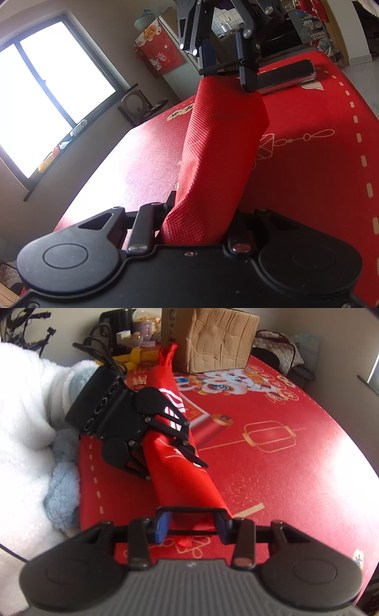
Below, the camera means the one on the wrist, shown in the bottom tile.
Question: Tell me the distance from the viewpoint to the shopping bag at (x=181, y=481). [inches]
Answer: 6.9

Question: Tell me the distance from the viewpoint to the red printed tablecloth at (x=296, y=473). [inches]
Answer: 12.7

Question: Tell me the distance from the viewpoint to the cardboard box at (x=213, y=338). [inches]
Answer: 17.9

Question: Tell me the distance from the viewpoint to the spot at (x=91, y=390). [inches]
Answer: 6.6

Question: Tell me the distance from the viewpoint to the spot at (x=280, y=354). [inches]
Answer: 34.5

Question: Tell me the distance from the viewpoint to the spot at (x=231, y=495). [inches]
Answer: 11.2

